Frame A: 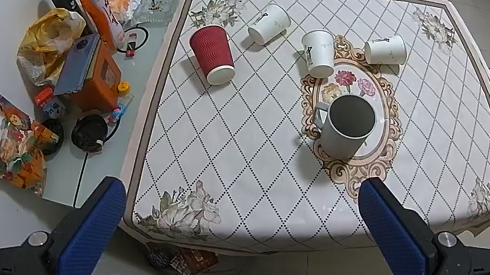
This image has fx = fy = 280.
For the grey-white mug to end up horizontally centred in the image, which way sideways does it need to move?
Left
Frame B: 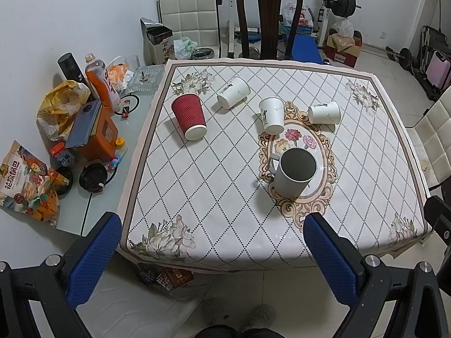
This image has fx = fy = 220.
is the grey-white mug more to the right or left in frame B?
Right
